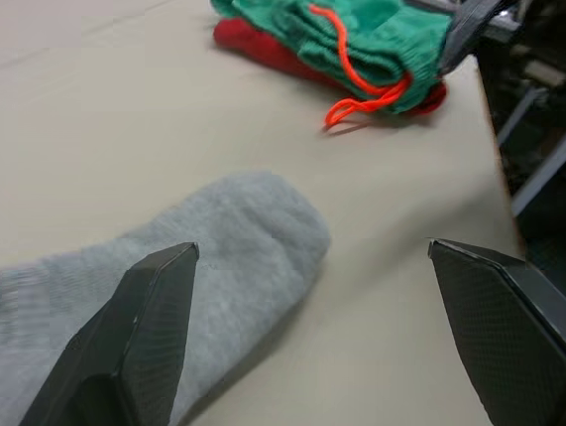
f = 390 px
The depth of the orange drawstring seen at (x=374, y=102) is 13.3 inches.
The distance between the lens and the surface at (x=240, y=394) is 5.9 inches.
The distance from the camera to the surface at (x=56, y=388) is 2.2 inches.
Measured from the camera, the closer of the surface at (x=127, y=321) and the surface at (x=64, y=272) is the surface at (x=127, y=321).
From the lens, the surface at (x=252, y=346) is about 6.5 inches away.
